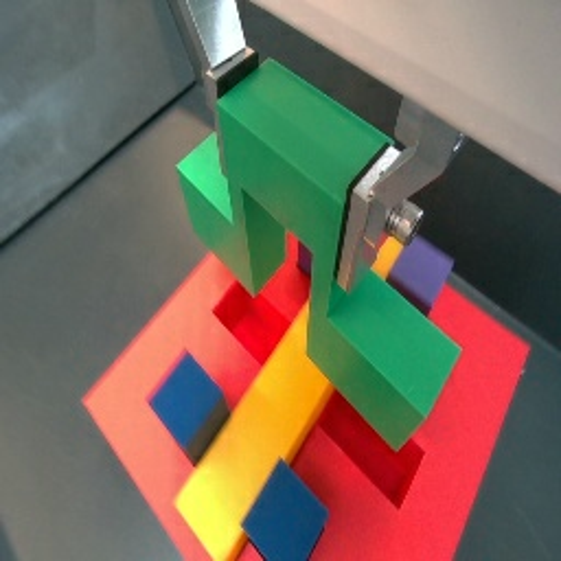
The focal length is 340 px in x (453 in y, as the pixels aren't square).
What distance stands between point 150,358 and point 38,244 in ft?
0.717

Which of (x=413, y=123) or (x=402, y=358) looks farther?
(x=402, y=358)

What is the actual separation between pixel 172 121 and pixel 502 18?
44.8cm

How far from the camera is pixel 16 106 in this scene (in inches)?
14.74

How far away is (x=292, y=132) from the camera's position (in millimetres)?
127

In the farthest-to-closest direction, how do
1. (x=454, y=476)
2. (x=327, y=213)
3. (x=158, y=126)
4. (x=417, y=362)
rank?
(x=158, y=126) → (x=454, y=476) → (x=417, y=362) → (x=327, y=213)

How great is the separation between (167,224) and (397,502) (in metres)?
0.297

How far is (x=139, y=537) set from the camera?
0.253 metres

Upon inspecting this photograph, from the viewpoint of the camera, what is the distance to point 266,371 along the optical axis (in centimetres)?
21.7

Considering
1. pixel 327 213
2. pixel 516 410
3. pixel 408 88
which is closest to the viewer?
pixel 408 88

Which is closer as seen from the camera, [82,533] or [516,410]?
[82,533]

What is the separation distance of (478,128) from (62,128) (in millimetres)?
452

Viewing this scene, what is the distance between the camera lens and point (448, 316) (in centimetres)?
25.9

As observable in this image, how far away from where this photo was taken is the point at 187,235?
37.1cm

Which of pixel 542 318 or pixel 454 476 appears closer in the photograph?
pixel 454 476

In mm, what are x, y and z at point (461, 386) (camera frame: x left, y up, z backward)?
(-130, -56, -236)

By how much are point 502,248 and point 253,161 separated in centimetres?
25.2

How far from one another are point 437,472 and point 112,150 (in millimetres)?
436

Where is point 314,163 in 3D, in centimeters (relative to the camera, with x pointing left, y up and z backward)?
(-1.4, 3.1, -12.0)

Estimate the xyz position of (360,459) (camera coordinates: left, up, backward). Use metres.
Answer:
(-0.065, -0.102, -0.258)

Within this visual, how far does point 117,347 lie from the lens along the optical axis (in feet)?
1.043

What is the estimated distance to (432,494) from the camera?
0.209 m

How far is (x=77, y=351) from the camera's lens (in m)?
0.318
